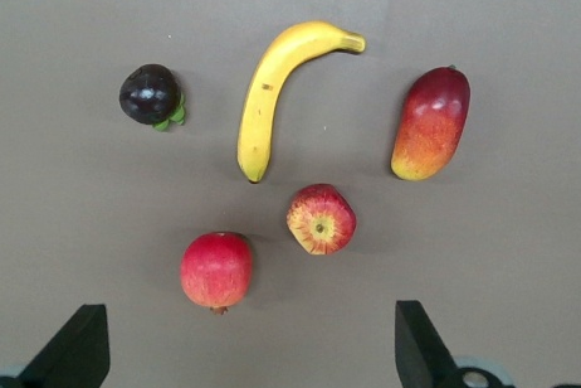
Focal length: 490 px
Q1. Mirror the photo across its vertical centre line. From the apple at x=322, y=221, which way is the pomegranate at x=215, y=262 now, left or right?
A1. right

Q2. Suppose the pomegranate gets packed so it sits right over the apple. In the photo, does the pomegranate move right or left?
A2. right

